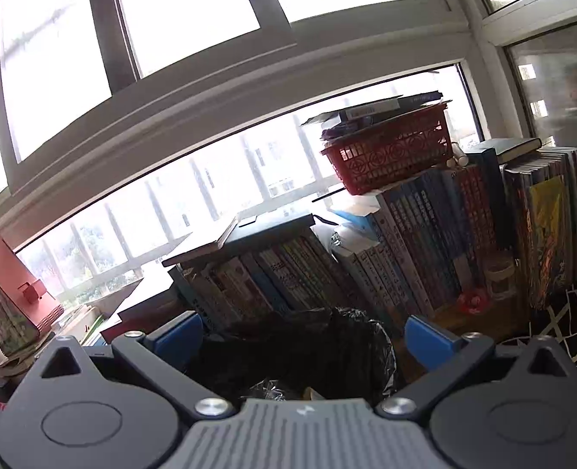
- I need to know which of the spot at <445, 310> and the spot at <309, 101> is farther from the camera.
- the spot at <309, 101>
- Any idea how far the spot at <438, 48> is from the spot at <116, 272> in millimeters? No need to be exact.
- 899 mm
- Okay, how far behind the spot at <528, 26> does the spot at <438, 48> sit in millimeters? No need to be exact.
- 170 mm
- Could you figure out which of the spot at <364, 25> and the spot at <116, 272> is farther away?
- the spot at <116, 272>
- From where this photo was taken, how far away is the spot at <79, 158> in millimeters? No need to be exact.
- 523 mm
